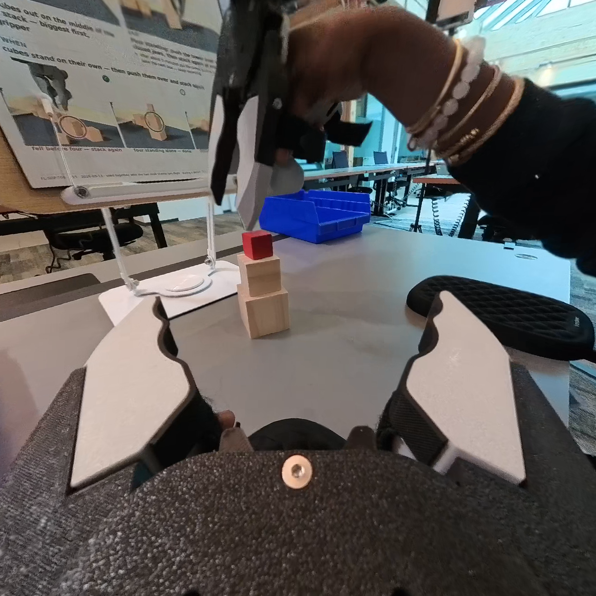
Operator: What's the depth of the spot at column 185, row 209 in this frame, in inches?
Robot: roughly 179 in
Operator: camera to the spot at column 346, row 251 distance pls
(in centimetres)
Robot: roughly 57 cm
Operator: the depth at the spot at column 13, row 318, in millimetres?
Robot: roughly 352 mm
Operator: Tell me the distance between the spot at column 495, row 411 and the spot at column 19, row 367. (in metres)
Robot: roughly 0.40 m
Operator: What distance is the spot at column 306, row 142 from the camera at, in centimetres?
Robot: roughly 20 cm
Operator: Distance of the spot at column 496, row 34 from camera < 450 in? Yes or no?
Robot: yes
